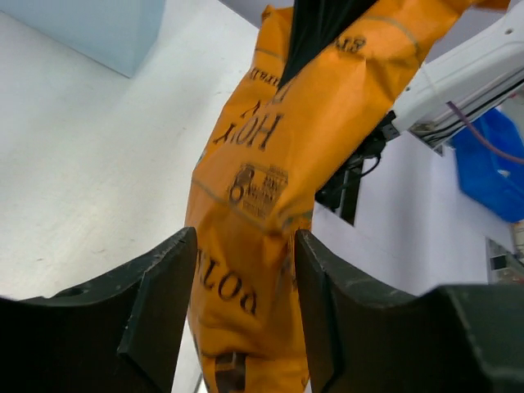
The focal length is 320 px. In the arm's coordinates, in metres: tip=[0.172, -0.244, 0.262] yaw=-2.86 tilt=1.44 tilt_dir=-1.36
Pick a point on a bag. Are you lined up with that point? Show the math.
Bag: at (270, 164)
Spot straight below the gripper: (244, 235)
Gap right in the picture ~ -0.003 m
Gap up in the picture ~ 0.019 m
Picture right, in the arm's axes = (cos(yaw), sin(yaw)) = (cos(-2.86), sin(-2.86)) = (-0.961, -0.278)
Picture up, in the arm's axes = (-sin(yaw), cos(yaw)) = (0.278, -0.961)
Move = gap right * picture right + gap up * picture up = -0.003 * (-0.961, -0.278) + 0.019 * (0.278, -0.961) = (0.008, -0.017) m
New position = tip + move = (0.172, -0.244) + (0.008, -0.017) = (0.180, -0.261) m
Distance to move = sqrt(0.008**2 + (-0.017)**2) = 0.019 m
Lined up (within 0.02 m)? 0.019 < 0.02, so yes
